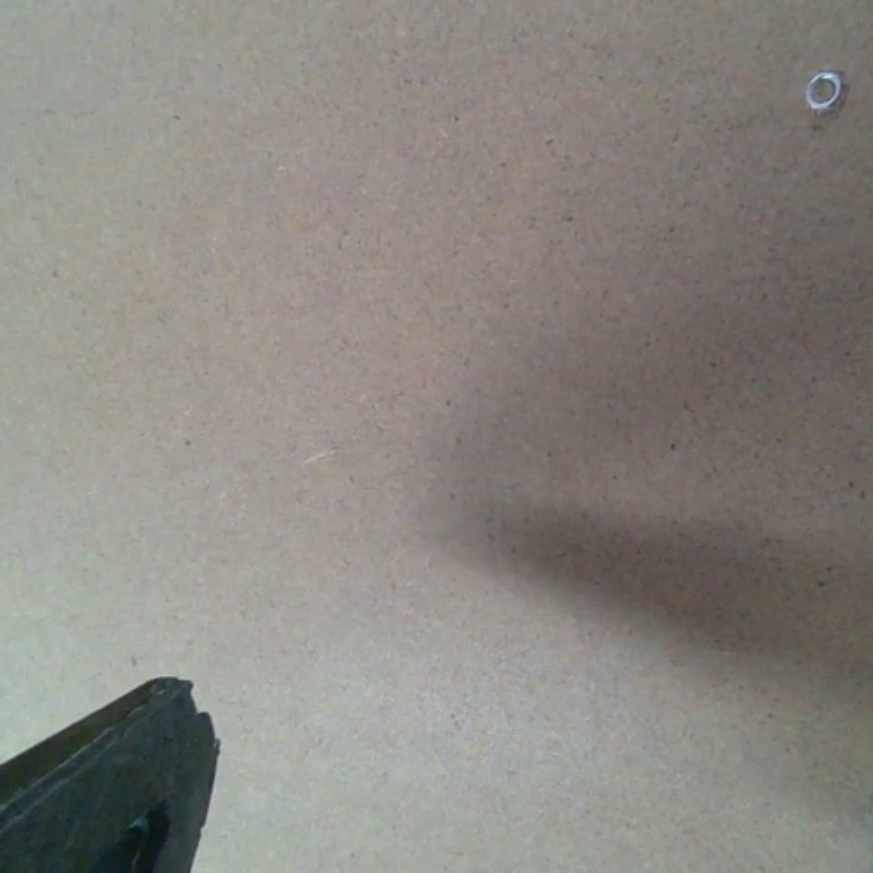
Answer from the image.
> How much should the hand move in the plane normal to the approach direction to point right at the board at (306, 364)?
Left 1.6 inches and up 1.1 inches
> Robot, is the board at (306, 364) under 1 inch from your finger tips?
No
